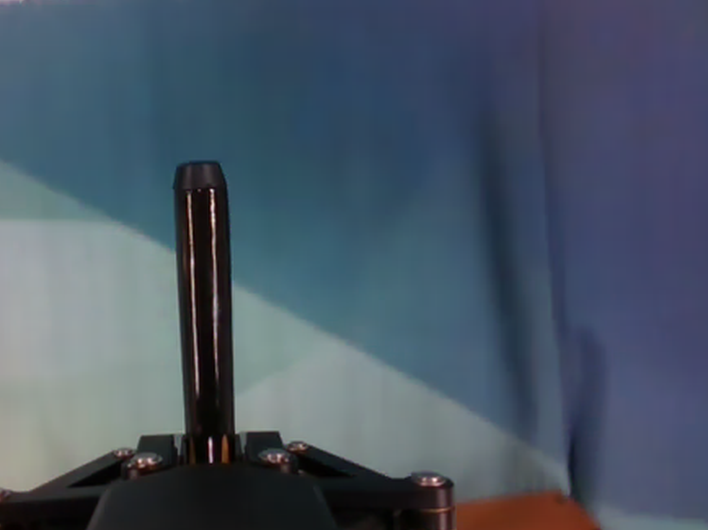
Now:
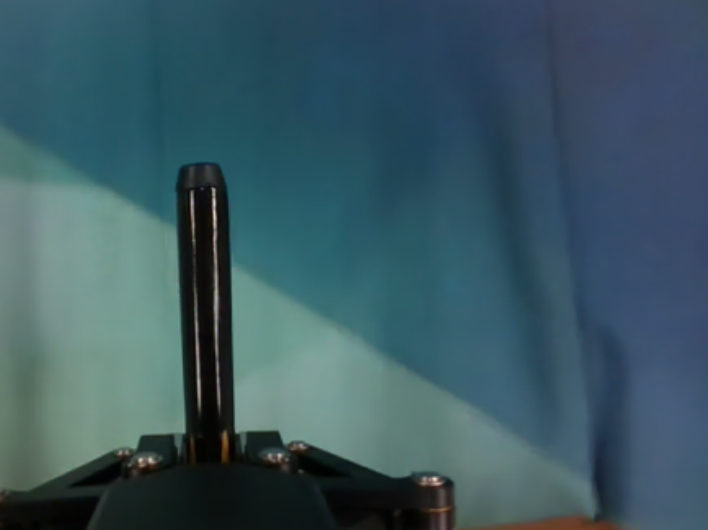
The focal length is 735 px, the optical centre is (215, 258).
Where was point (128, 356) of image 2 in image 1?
[148, 372]
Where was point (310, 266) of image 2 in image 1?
[308, 285]
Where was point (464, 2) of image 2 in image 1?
[457, 14]
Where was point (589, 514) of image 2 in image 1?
[563, 493]
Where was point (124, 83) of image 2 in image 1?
[128, 122]
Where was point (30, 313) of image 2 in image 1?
[61, 339]
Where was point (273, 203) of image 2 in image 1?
[272, 228]
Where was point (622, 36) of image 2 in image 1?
[620, 38]
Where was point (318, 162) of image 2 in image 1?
[314, 187]
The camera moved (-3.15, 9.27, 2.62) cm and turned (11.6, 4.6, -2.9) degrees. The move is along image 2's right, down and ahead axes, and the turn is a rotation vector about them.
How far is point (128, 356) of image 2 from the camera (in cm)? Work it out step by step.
Match in image 1: (148, 372)
Lens distortion: small
Without the rotation = (148, 372) rotated by (-11.6, -4.6, 2.9) degrees = (72, 528)
Parallax in y = 528 - 356 = 172 px
Pixels from centre = 528 - 258 = 270 px
Depth = (focal length * move down - pixels from centre * move ahead) / parallax = (735 * 9.27 - 270 * 2.62) / 172 = (6813.45 - 707.4) / 172 = 6106.05 / 172 = 35.5 cm
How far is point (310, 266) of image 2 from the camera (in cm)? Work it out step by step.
Match in image 1: (308, 285)
Lens distortion: small
Without the rotation = (308, 285) rotated by (-11.6, -4.6, 2.9) degrees = (245, 440)
Parallax in y = 440 - 266 = 174 px
Pixels from centre = 440 - 258 = 182 px
Depth = (focal length * move down - pixels from centre * move ahead) / parallax = (735 * 9.27 - 182 * 2.62) / 174 = (6813.45 - 476.84) / 174 = 6336.61 / 174 = 36.4 cm
